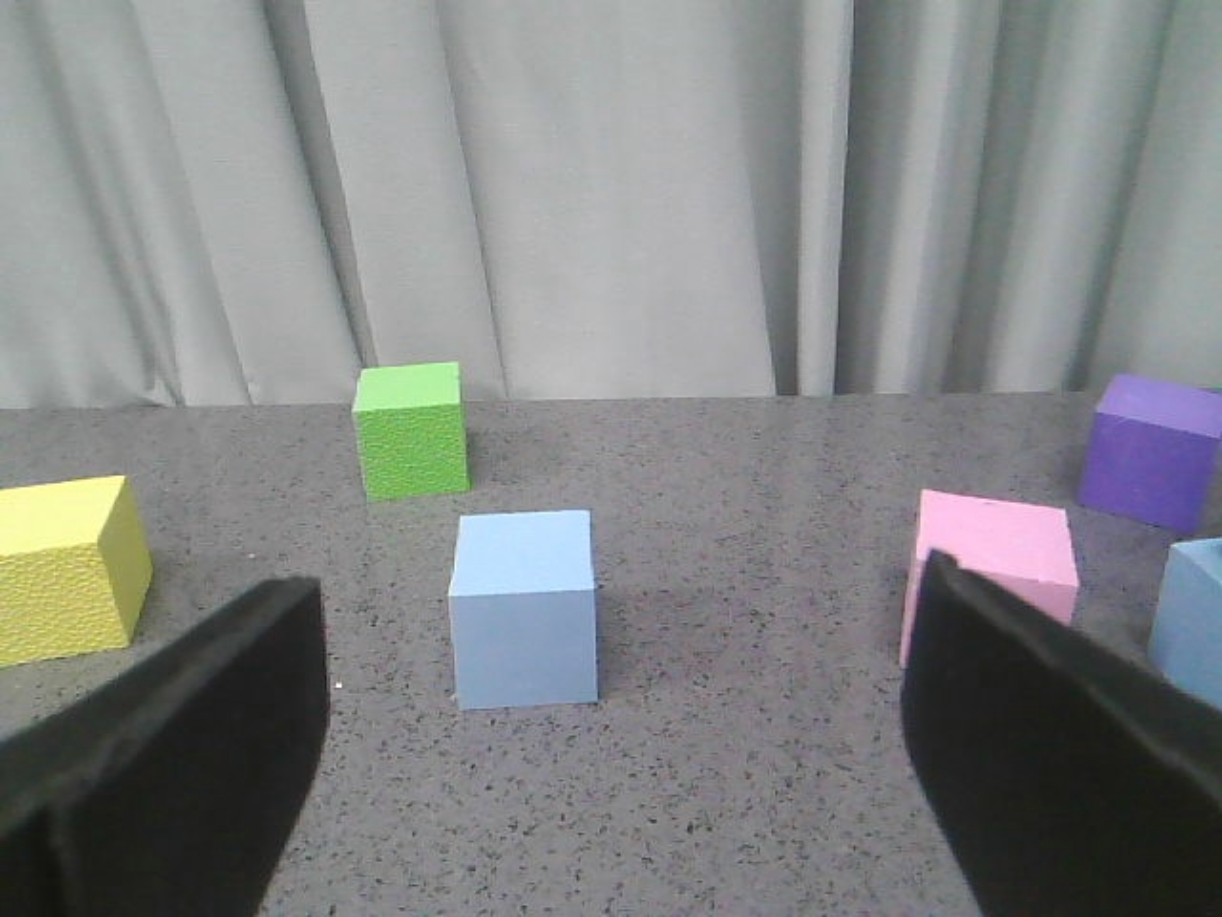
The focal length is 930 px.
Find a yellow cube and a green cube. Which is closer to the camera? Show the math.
Yellow cube: pixel (73, 549), depth ≈ 42.0 cm
Green cube: pixel (409, 405), depth ≈ 53.6 cm
Compare the depths: 42.0 < 53.6
Closer to the camera: yellow cube
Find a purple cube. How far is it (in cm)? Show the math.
Position in the image: (1152, 453)
Endpoints: (1134, 518), (1169, 383)
Apparent span = sqrt((1169 - 1134)^2 + (518 - 383)^2) = 139 px
Physical span ≈ 8.0 cm
Depth = focal length * physical span / apparent span = 930 * 8.0 / 139 = 53.5 cm
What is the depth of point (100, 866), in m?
0.064
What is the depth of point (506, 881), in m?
0.331
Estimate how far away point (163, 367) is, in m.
0.685
